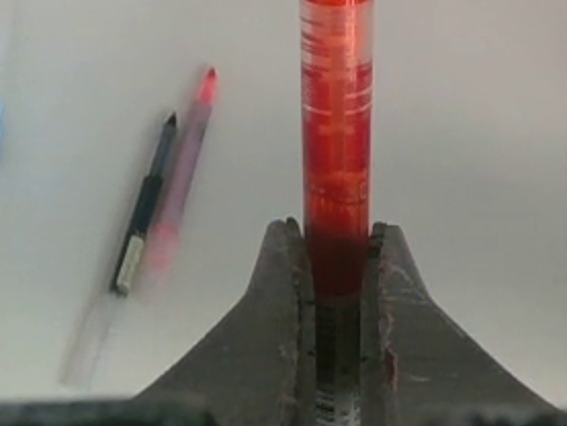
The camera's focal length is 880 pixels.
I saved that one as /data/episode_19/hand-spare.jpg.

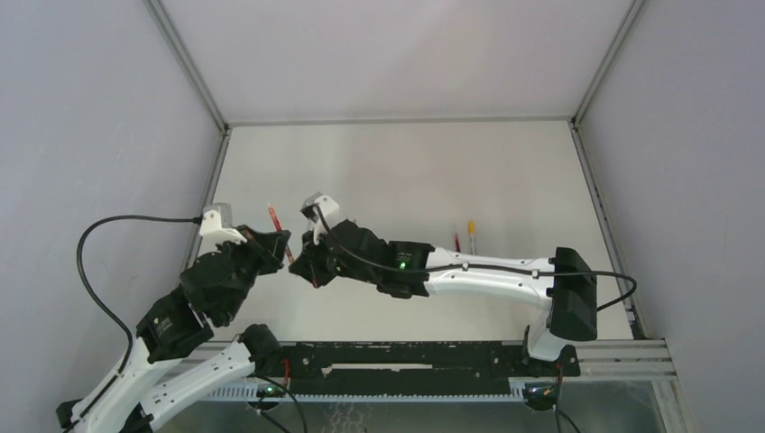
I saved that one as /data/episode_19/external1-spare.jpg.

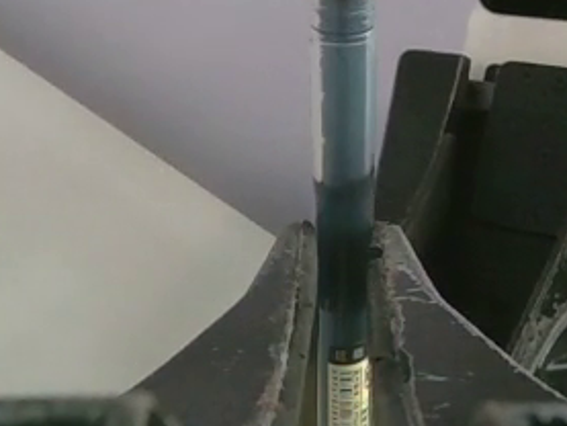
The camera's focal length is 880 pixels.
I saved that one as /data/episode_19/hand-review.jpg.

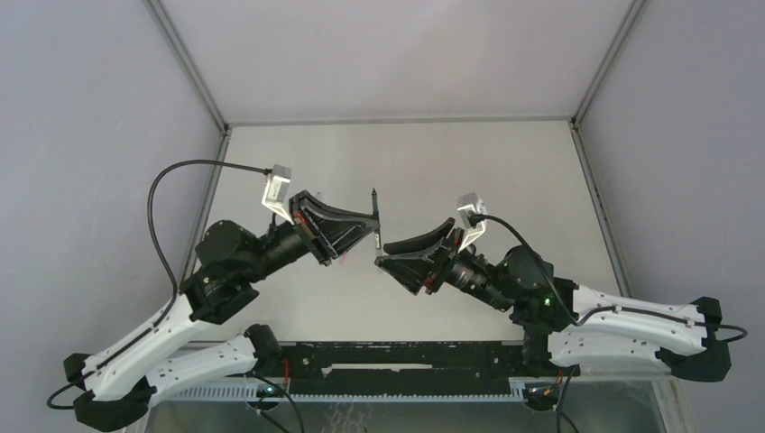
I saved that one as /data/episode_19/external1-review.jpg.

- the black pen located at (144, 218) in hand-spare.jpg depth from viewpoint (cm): 44.5
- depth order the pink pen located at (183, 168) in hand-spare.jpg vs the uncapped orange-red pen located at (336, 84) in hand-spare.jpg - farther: pink pen
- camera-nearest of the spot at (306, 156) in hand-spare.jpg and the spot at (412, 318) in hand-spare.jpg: spot at (412, 318) in hand-spare.jpg
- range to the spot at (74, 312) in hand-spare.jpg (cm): 42.3
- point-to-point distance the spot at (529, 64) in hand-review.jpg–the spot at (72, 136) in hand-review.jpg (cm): 64.8
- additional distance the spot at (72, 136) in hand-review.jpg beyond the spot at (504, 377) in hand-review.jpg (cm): 75.9
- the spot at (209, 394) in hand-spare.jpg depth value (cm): 8.2
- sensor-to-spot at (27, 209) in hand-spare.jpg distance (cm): 42.8
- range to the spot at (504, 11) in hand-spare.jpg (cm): 62.6
